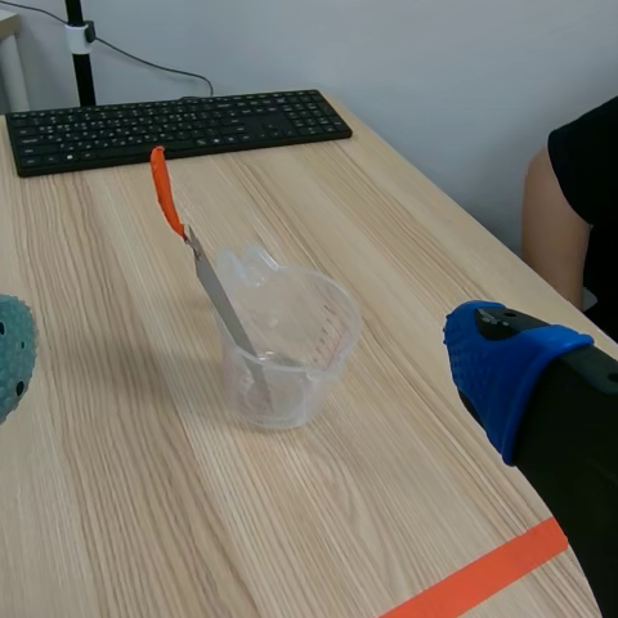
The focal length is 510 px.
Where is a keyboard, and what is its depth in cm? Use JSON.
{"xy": [175, 126], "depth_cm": 61.6}
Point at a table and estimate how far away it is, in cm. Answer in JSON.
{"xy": [99, 515], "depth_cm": 30.9}
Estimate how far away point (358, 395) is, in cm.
39.3
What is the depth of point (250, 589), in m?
0.290
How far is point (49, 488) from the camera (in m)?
0.317
